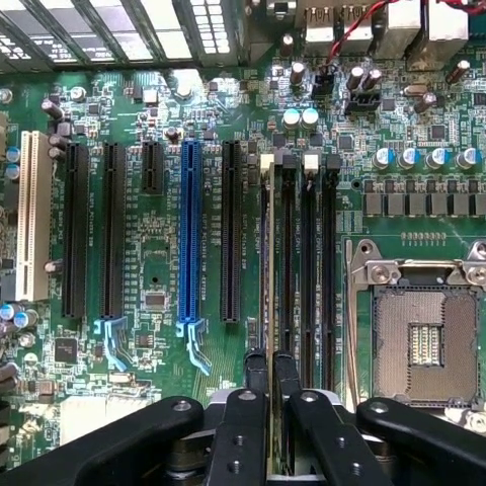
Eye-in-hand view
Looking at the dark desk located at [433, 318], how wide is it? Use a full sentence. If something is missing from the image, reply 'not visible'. not visible
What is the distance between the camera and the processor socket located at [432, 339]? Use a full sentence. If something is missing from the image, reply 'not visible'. The distance from the camera to the processor socket located at [432, 339] is 193 mm.
